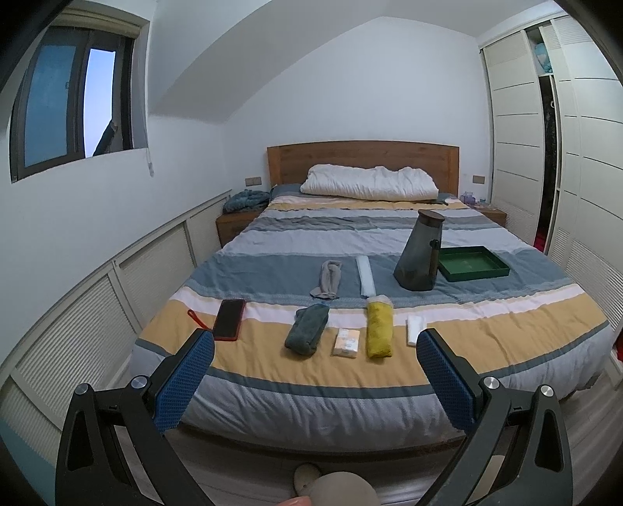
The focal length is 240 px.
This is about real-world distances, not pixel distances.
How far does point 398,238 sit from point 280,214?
787mm

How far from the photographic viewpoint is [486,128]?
166.8cm

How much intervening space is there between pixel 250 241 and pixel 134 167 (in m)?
0.794

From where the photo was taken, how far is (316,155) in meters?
1.975

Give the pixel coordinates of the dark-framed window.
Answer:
[74, 102]

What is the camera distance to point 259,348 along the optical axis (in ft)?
1.679

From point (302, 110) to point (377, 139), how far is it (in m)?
0.726

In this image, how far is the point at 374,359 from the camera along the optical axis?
46.6 cm

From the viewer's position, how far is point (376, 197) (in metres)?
1.669

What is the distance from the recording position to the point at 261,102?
1.835m

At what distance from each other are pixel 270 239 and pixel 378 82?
1808 mm

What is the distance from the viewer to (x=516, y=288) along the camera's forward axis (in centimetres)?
59.5

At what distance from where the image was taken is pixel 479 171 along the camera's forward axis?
1.874 metres

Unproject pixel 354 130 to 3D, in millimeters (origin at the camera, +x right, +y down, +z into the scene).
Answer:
(370, -1196, 1894)

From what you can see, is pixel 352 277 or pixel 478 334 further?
pixel 352 277

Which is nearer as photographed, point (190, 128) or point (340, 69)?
point (190, 128)

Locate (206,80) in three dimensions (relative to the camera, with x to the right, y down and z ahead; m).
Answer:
(-0.743, -1.290, 1.194)
